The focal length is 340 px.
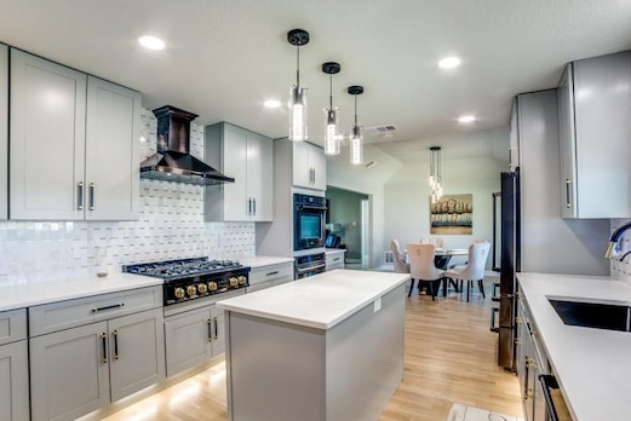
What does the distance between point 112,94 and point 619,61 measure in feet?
12.1

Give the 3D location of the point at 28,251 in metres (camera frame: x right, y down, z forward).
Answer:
(-2.08, 0.30, 2.43)

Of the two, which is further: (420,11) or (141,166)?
(141,166)

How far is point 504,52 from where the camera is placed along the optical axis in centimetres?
231

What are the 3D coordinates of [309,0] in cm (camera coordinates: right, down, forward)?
(-3, -106, 177)

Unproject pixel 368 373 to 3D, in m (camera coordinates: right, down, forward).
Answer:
(0.33, 1.01, 2.05)

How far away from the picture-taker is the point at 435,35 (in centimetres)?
209

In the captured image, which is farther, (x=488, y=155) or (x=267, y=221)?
(x=488, y=155)

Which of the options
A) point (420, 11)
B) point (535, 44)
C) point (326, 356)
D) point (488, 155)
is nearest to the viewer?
point (326, 356)

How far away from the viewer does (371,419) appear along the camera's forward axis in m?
2.08

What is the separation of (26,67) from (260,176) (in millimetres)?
2413

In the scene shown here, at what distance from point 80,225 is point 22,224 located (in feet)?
1.27

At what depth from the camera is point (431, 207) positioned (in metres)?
8.90

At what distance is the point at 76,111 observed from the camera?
250cm

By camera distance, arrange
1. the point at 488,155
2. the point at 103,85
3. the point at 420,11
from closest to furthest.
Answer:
the point at 420,11 → the point at 103,85 → the point at 488,155

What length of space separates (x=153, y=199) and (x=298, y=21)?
2.23 metres

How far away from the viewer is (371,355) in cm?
209

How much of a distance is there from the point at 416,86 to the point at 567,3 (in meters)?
1.14

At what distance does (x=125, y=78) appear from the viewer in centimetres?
266

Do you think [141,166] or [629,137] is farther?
[141,166]

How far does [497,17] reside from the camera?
1921mm

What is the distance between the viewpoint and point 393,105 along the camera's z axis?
3.30 metres

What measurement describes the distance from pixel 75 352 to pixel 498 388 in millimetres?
3042
